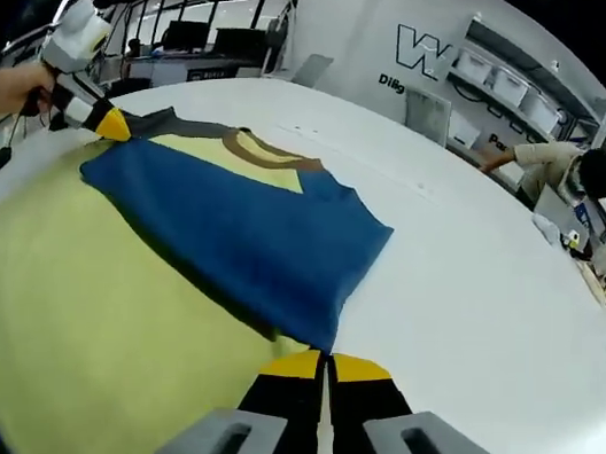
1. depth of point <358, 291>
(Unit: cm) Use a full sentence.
Looking through the camera, point <358, 291> is about 17.2 cm away.
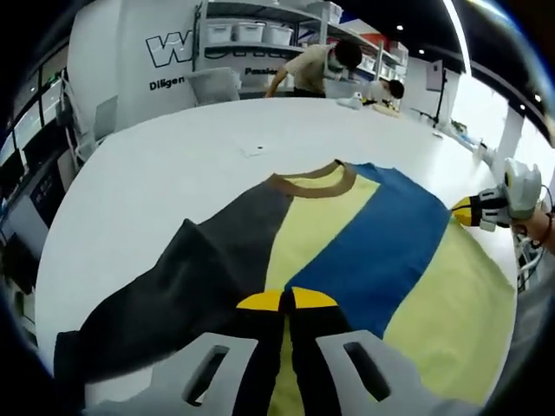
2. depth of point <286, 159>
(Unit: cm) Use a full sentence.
Looking through the camera, point <286, 159> is about 30.4 cm away.
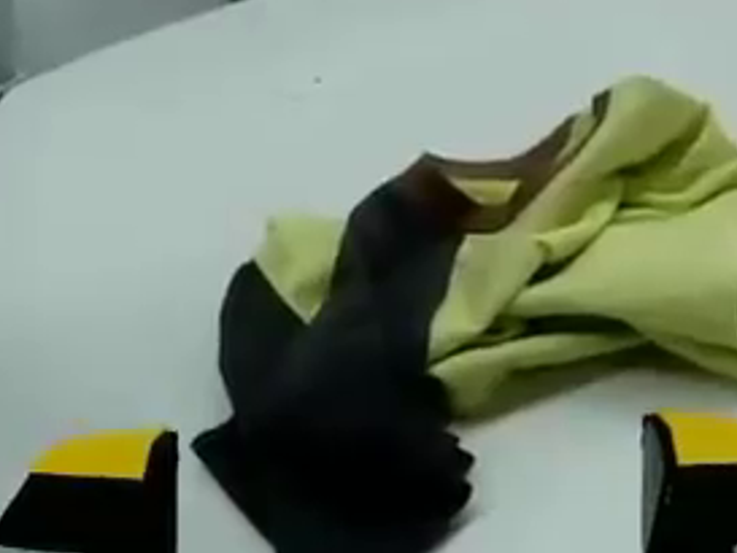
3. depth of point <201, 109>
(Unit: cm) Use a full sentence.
Looking through the camera, point <201, 109> is about 55.1 cm away.
